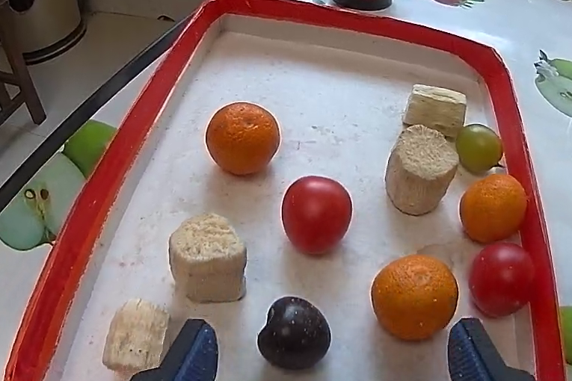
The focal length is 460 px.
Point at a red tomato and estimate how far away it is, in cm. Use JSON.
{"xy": [315, 211], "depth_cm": 19.4}
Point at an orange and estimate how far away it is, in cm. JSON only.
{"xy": [414, 292], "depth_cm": 17.1}
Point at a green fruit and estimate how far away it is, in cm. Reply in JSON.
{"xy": [86, 144], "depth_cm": 22.5}
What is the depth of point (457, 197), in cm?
24.1
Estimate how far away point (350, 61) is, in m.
0.307
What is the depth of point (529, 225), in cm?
20.9
